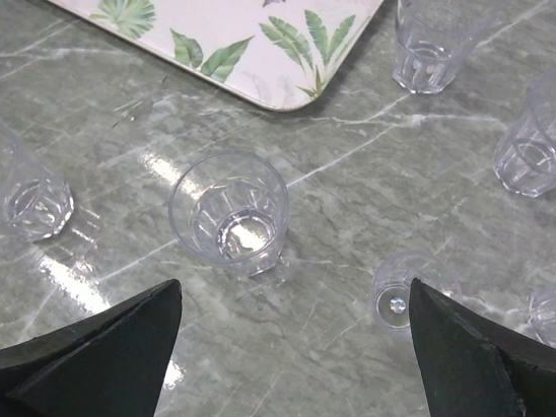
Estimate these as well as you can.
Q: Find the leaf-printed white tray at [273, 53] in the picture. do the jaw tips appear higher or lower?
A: lower
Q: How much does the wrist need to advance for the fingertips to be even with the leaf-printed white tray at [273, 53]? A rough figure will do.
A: about 13 in
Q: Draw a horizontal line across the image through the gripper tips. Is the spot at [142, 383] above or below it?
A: below
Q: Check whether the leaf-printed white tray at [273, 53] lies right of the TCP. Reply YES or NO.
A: NO
